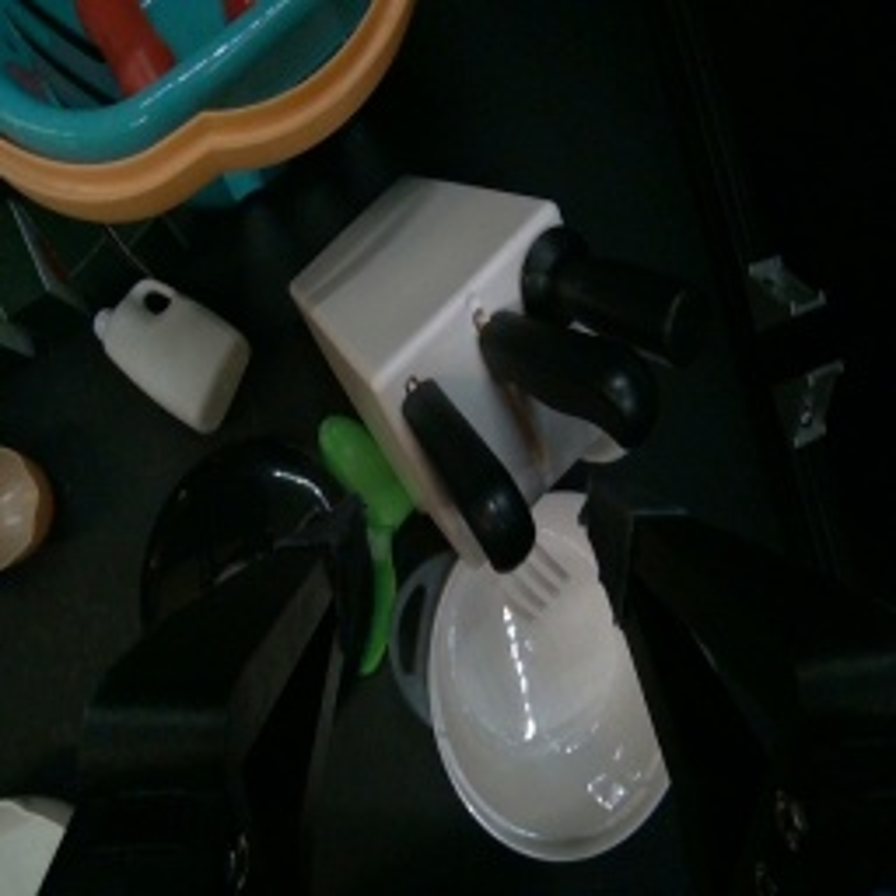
<question>Judging by the image, how wide do you think the black handle at (x=488, y=495) is?</question>
<answer>0.5 inches</answer>
<question>What does the black handle at (x=488, y=495) measure lengthwise?</question>
<answer>2.0 inches</answer>
